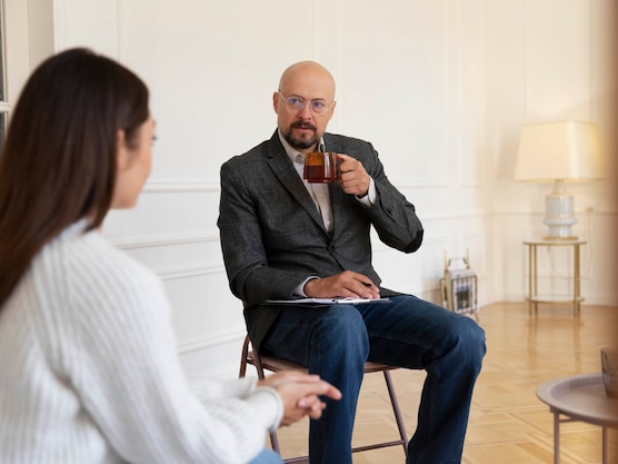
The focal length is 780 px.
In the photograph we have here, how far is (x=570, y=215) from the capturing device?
595cm

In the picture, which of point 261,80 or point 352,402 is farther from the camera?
point 261,80

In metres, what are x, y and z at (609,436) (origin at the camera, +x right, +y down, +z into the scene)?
(1.05, 0.71, 2.71)

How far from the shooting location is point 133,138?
46.0 inches

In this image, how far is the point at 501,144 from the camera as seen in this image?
654 cm

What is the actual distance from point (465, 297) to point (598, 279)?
124 centimetres

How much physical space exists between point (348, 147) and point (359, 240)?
349mm

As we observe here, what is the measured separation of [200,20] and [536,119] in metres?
3.67

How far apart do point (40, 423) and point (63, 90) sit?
18.3 inches

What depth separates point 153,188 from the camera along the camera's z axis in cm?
342

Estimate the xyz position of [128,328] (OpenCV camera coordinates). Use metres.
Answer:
(-0.24, 0.13, 1.04)

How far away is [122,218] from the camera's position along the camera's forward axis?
328 cm

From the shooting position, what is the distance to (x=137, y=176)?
119cm

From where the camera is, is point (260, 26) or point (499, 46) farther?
point (499, 46)

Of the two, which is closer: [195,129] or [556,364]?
[195,129]

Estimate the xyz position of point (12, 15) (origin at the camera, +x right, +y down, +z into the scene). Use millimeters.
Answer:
(-1125, -823, 2966)

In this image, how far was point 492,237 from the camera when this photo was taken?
6634 mm

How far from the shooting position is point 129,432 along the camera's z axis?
1.08m

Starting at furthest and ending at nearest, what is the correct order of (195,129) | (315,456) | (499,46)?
(499,46) → (195,129) → (315,456)

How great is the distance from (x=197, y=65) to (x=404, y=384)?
6.17ft

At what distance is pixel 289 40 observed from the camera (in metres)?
4.16

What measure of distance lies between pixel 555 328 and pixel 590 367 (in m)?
1.12

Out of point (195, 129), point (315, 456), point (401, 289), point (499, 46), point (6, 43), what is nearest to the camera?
point (315, 456)
